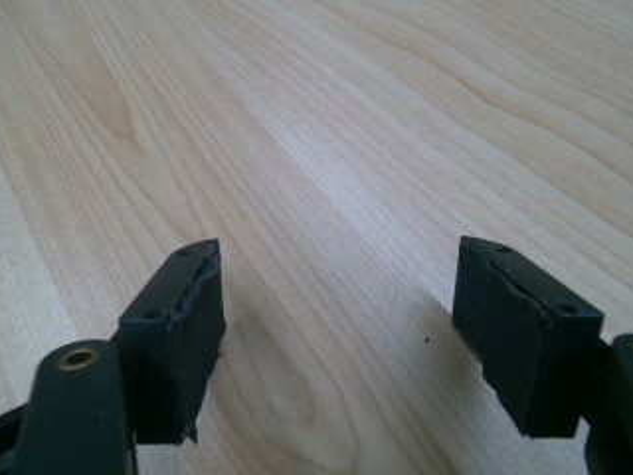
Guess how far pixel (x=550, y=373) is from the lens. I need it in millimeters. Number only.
67
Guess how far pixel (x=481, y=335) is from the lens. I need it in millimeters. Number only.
84
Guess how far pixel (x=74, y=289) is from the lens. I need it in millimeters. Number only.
113
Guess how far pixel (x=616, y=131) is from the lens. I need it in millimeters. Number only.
145
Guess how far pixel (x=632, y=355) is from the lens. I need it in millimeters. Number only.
62
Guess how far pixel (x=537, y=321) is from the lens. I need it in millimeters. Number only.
68
